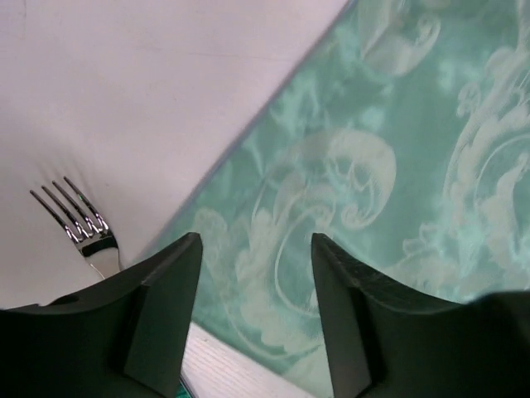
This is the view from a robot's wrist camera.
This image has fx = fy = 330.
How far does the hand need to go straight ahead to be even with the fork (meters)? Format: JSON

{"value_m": 0.036}

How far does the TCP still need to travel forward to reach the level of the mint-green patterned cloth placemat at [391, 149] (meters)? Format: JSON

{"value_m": 0.115}

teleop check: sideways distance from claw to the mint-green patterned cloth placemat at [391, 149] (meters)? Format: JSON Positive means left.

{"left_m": -0.106}

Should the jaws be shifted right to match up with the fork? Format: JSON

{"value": false}

